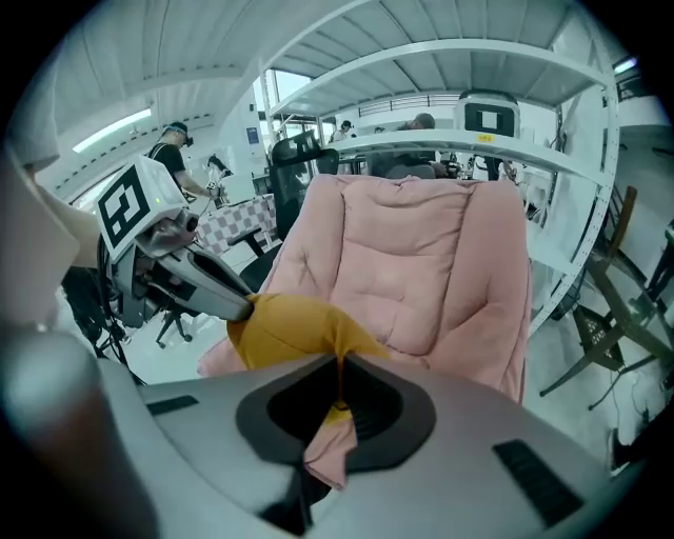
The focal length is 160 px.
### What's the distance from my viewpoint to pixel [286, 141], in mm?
798 millimetres

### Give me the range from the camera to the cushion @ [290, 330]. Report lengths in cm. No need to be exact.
13 centimetres

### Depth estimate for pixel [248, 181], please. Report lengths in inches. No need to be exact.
48 inches

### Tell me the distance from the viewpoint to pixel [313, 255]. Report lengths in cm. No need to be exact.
48 centimetres

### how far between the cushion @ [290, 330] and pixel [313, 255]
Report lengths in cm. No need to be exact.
37 centimetres

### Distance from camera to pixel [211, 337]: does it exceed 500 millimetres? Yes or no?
yes

